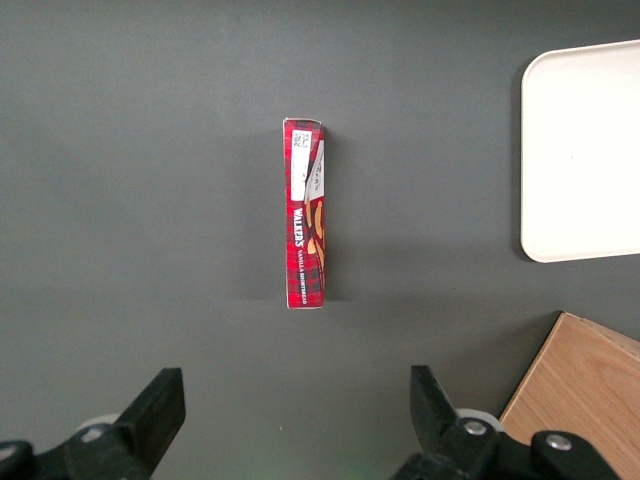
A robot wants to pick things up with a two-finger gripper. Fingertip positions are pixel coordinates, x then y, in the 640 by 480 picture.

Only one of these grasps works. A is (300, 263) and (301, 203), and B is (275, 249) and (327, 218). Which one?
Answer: B

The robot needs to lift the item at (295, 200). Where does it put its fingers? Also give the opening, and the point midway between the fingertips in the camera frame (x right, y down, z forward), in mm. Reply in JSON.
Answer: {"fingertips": [[275, 202], [326, 221]], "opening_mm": 63, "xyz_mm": [-25, -38, 449]}

